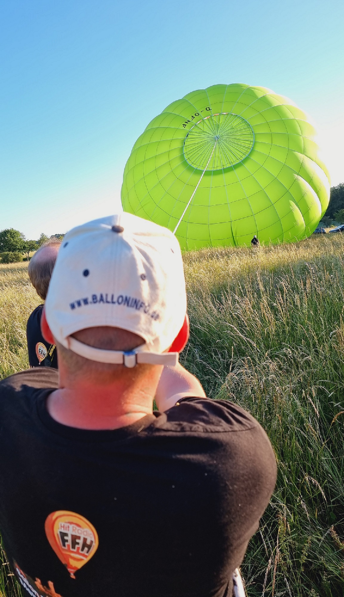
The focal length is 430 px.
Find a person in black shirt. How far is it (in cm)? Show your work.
Position in the image: (33, 321)
Opposite edges: (37, 366), (43, 244)
Size in pixels = √((43 - 37)² + (366 - 244)²) = 122 px
True size ≈ 59.2 cm
Distance = focal length × true size / size in pixels = 430 × 59.2 / 122 = 208.7 cm
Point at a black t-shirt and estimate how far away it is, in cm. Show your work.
Position in the image: (39, 342)
Opposite edges: (32, 311), (45, 366)
Size in pixels = √((45 - 32)² + (366 - 311)²) = 57 px
True size ≈ 27.4 cm
Distance = focal length × true size / size in pixels = 430 × 27.4 / 57 = 206.7 cm
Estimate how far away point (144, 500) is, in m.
0.868
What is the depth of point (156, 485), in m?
0.873
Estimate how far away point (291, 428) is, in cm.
180.1
